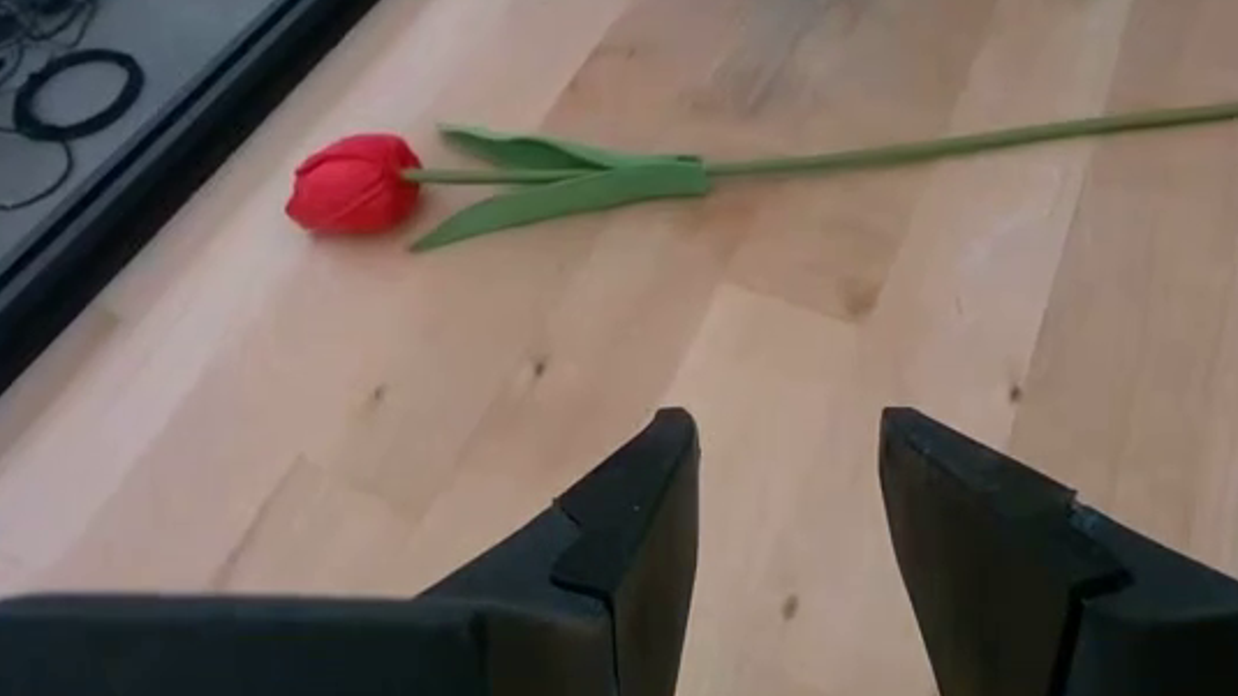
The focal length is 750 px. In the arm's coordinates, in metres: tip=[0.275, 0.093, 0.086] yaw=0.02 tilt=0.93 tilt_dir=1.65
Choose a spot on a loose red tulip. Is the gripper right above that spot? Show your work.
Loose red tulip: pixel (355, 183)
Where the gripper would land: (797, 604)
Offset right in the picture ≈ -0.138 m
Offset up in the picture ≈ 0.130 m
Picture right, in the arm's axes = (cos(yaw), sin(yaw)) = (cos(0.02), sin(0.02)) = (1.000, 0.020)
Picture up, in the arm's axes = (-sin(yaw), cos(yaw)) = (-0.020, 1.000)
Move = offset right × picture right + offset up × picture up = -0.138 × (1.000, 0.020) + 0.130 × (-0.020, 1.000) = (-0.141, 0.127) m
Goal = tip + move = (0.275, 0.093) + (-0.141, 0.127) = (0.134, 0.220) m
Length of the move = √((-0.141)² + 0.127²) = 0.190 m
Lined up (within 0.02 m)? 0.190 ≥ 0.02, so no
